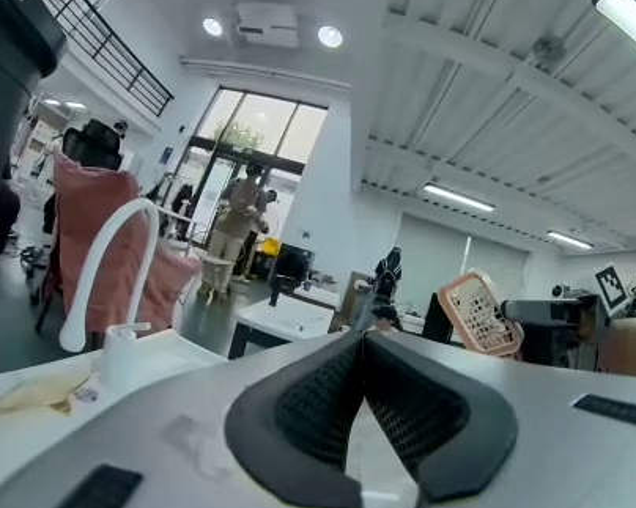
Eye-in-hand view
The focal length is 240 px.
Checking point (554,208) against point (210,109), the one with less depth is point (554,208).
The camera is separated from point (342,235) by 4.87 m.
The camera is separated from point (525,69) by 0.94 m.
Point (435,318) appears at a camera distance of 3.89 m.
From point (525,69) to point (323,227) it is 4.22 m.
